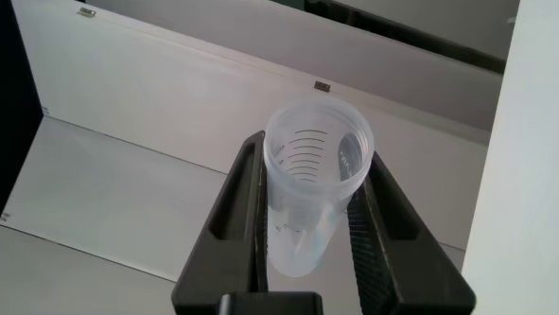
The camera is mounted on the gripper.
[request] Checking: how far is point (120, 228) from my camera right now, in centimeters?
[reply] Approximately 105.2 cm.
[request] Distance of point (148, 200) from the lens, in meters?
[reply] Approximately 1.064 m.
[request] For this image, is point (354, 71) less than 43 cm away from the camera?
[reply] No.
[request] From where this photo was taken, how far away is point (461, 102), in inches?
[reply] Approximately 40.4 in.
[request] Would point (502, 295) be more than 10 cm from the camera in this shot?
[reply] Yes.
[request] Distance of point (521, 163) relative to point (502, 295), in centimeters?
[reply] Approximately 12.6 cm.
